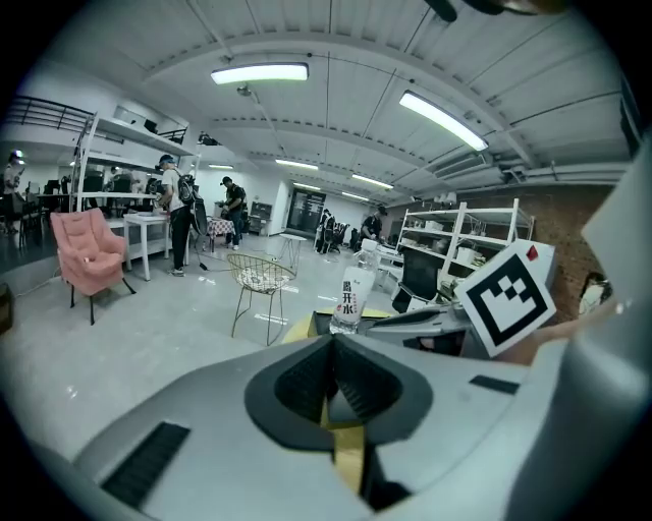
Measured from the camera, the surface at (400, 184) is 4.30 metres away.
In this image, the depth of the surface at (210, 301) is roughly 1.46 metres.
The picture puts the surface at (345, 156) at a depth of 3.59 metres.
